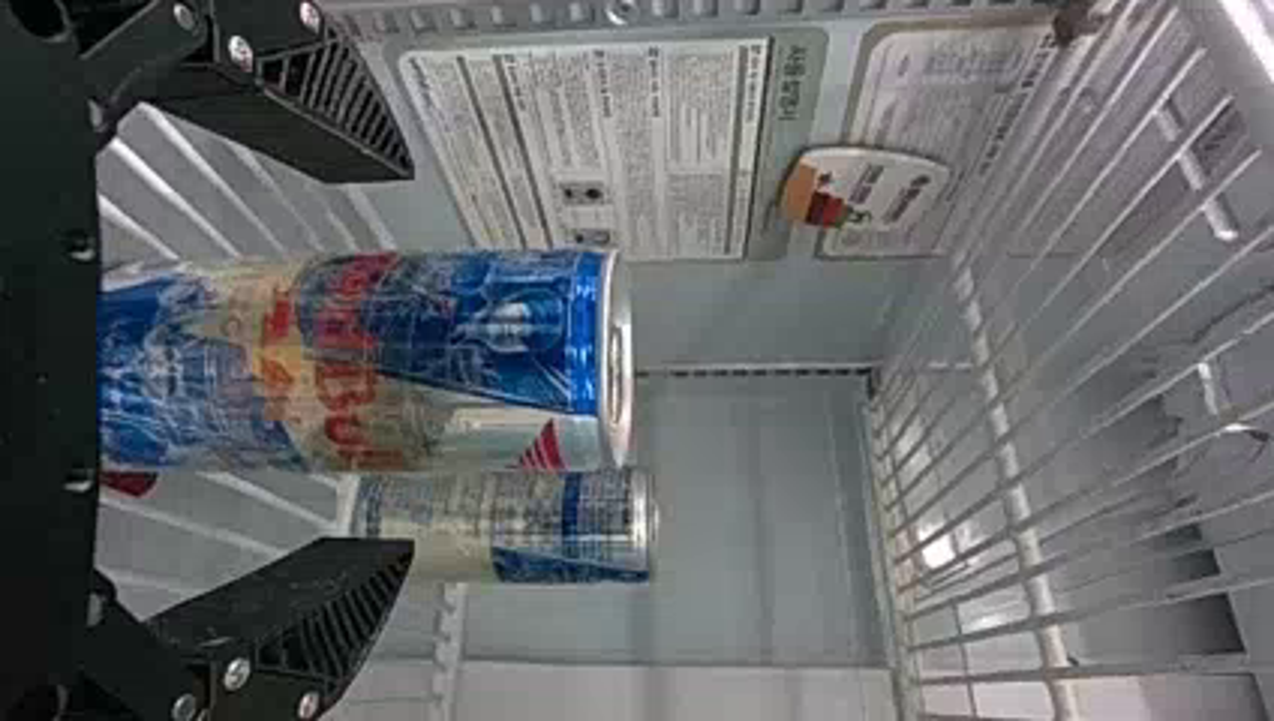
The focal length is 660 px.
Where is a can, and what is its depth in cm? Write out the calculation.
Position in the image: (512, 527)
Edges: (356, 525), (656, 525)
Apparent size = 656 − 356 = 300 px
Physical size ≈ 12.9 cm
Depth = focal length × physical size ÷ apparent size = 660 × 12.9 ÷ 300 = 28.4 cm
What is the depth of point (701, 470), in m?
0.466
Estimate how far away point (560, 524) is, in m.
0.273
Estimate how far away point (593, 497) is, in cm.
27.7
